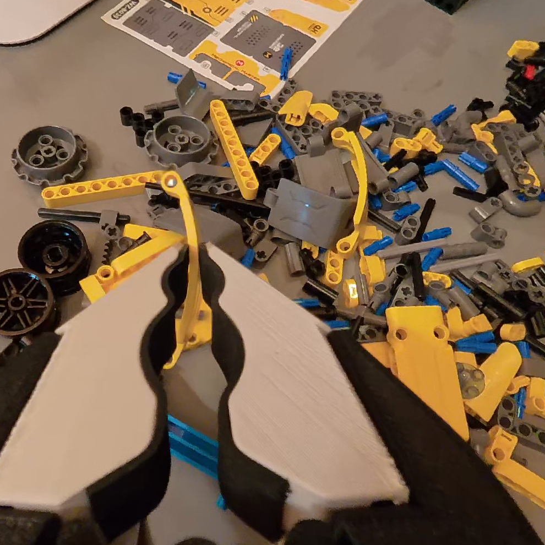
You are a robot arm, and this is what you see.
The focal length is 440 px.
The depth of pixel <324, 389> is eight centimetres.
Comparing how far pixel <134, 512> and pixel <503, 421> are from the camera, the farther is pixel <503, 421>.
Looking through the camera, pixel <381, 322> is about twenty-one centimetres away.
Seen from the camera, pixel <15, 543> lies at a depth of five centimetres.
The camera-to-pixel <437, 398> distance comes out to nineteen centimetres.
